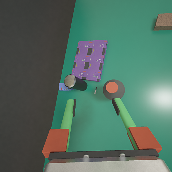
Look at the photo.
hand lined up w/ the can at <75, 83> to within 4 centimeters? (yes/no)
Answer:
No
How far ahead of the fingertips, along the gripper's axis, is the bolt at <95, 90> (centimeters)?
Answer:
That'd be 21.9 centimeters.
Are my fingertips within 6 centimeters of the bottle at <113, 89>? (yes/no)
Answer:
No
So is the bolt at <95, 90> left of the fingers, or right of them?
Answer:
Right, no doubt.
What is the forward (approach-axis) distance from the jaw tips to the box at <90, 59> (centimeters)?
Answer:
Approximately 31.6 centimeters.
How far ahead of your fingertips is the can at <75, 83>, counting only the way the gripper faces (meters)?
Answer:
Still 0.161 meters.
